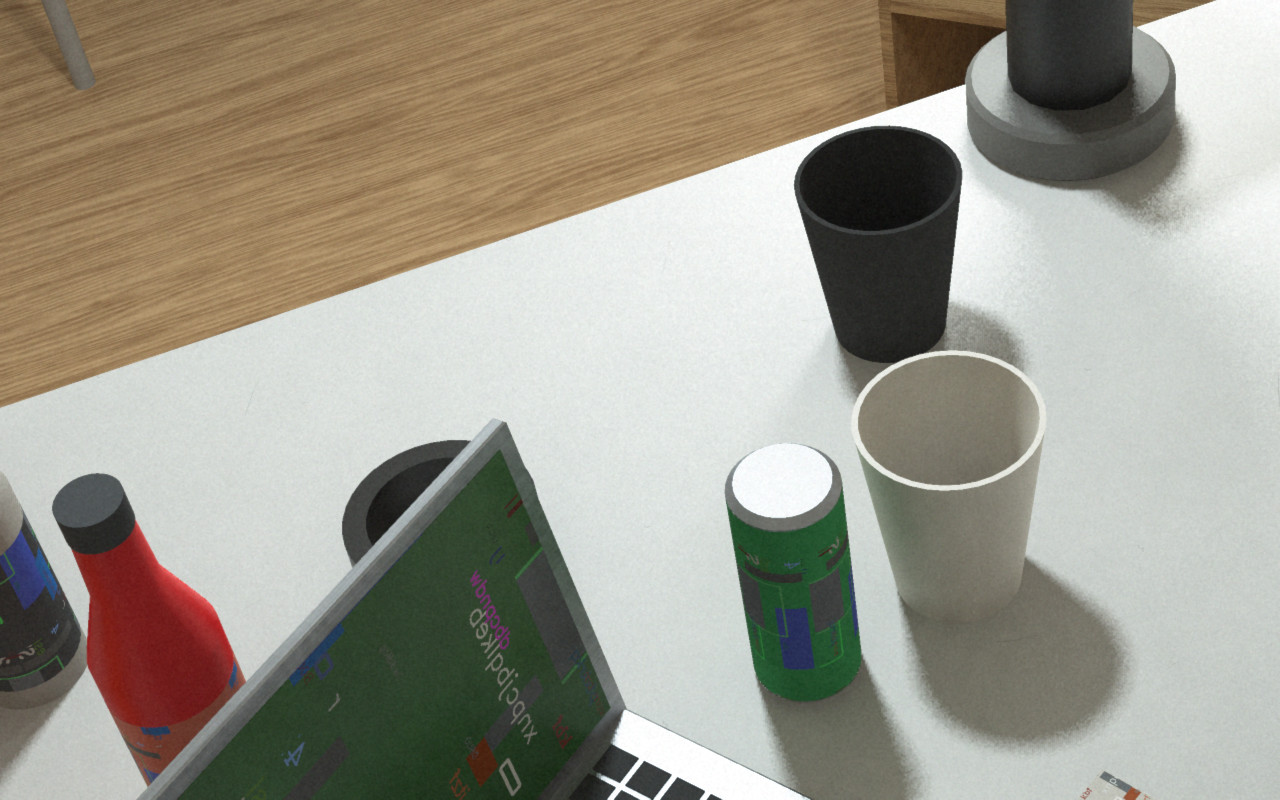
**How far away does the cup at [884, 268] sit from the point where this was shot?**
119.4 cm

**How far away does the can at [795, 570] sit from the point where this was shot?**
102.9 cm

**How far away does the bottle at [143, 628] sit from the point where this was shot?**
97.1 cm

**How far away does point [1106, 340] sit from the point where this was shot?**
124.6 cm

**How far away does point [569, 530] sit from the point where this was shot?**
120.3 cm

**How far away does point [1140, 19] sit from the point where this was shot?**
226.1 cm

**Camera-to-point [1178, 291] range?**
126.5 cm

